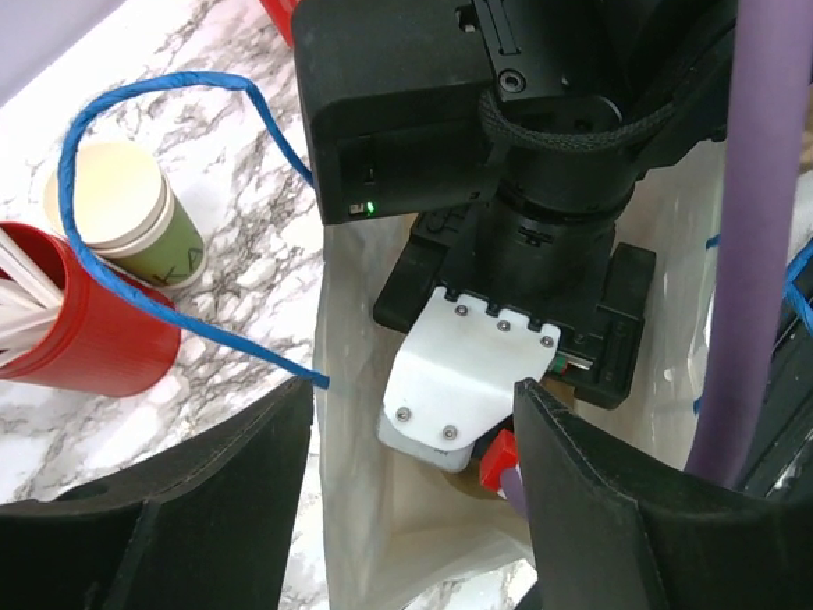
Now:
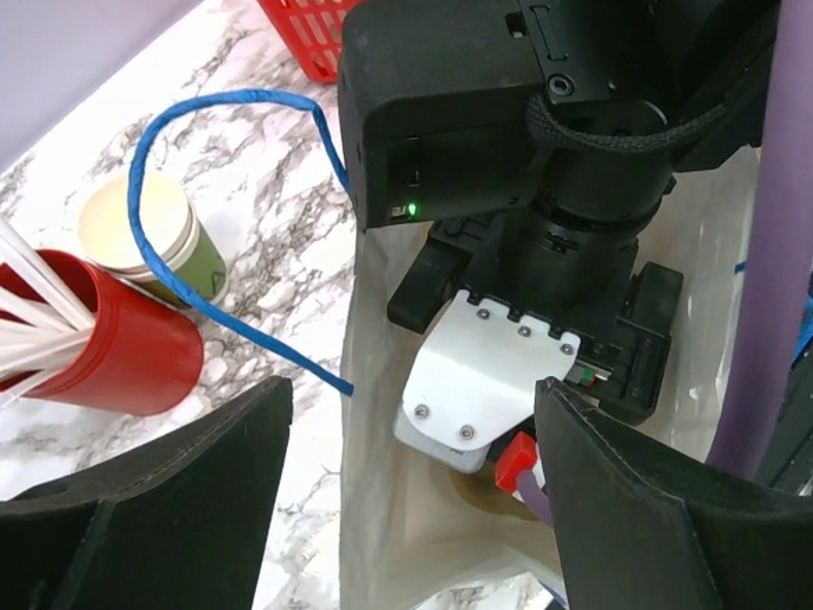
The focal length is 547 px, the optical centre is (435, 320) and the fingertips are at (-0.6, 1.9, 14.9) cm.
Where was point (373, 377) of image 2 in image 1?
[354, 369]
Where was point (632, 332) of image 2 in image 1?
[606, 316]
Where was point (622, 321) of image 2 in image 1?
[601, 307]
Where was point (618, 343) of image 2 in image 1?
[598, 332]
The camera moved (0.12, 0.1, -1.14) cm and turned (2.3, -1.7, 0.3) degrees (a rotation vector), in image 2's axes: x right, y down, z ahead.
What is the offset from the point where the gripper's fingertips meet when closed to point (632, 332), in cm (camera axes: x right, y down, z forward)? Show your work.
Match in image 1: (606, 316)
Lens distortion: small
Without the rotation = (606, 316) rotated by (-2.3, 1.7, -0.3) degrees = (624, 337)
Parallax in x = 624 - 632 = -8 px, too small to triangulate
Depth ~ 26.6 cm
Right of the camera = (x - centre x) * depth / focal length = (632 - 435) * 26.6 / 547 = 9.6 cm
Down from the camera = (y - centre y) * depth / focal length = (332 - 320) * 26.6 / 547 = 0.6 cm
Offset = (right, down, depth) - fingertips = (9.6, 0.6, 26.6) - (-0.6, 1.9, 14.9) = (10.2, -1.3, 11.7) cm
Would closing now pinch that exact spot? no
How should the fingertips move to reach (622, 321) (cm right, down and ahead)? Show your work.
Match in image 1: (601, 307)
Lens distortion: too large to triangulate
Depth ~ 26.8 cm
Right of the camera = (x - centre x) * depth / focal length = (622 - 435) * 26.8 / 547 = 9.2 cm
Down from the camera = (y - centre y) * depth / focal length = (321 - 320) * 26.8 / 547 = 0.0 cm
Offset = (right, down, depth) - fingertips = (9.2, 0.0, 26.8) - (-0.6, 1.9, 14.9) = (9.8, -1.9, 11.9) cm
Would closing now pinch that exact spot? no
